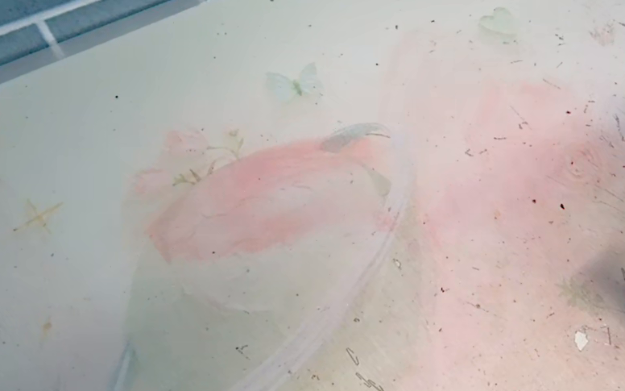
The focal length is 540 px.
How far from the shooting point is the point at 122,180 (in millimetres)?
428

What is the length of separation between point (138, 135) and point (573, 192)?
0.327 m

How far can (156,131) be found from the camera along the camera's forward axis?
448mm

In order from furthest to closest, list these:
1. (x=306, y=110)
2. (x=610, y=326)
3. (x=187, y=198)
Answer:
(x=306, y=110)
(x=187, y=198)
(x=610, y=326)

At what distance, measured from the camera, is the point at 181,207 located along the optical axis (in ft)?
1.354

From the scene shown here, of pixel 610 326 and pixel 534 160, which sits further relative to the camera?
pixel 534 160

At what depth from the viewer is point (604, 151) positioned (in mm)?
404

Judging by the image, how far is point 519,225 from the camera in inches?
14.88

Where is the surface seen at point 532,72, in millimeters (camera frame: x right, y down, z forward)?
(193, -100, 452)

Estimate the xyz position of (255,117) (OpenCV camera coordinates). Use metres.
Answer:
(-0.037, -0.054, 0.448)

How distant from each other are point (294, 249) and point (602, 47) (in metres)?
0.329

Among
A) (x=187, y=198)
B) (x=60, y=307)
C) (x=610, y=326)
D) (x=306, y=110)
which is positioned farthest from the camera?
(x=306, y=110)

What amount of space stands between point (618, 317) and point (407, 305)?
0.149 m

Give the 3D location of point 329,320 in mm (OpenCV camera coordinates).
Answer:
(13, 77, 358)

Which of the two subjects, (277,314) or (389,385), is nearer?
(389,385)

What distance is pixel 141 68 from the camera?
0.481 m

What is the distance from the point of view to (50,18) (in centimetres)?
51.2

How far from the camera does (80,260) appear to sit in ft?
1.309

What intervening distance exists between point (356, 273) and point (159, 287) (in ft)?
0.407

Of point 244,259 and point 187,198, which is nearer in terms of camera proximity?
point 244,259

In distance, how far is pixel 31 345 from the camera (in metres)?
0.373

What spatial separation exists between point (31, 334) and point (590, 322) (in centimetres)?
35.2

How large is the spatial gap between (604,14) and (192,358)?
1.485ft
